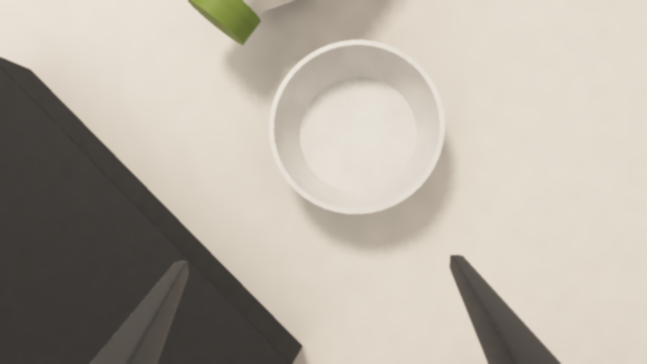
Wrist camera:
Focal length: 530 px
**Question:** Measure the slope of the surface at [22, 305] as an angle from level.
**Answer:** Approx. 0°

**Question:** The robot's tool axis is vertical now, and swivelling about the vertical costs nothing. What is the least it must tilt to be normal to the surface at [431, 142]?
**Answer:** Approx. 73°

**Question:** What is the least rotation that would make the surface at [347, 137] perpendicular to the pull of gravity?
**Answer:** Approx. 0°

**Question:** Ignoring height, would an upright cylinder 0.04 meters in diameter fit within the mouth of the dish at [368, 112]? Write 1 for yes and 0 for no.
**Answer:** 1

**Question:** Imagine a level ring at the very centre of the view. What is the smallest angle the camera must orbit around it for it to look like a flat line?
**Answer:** Approx. 83°

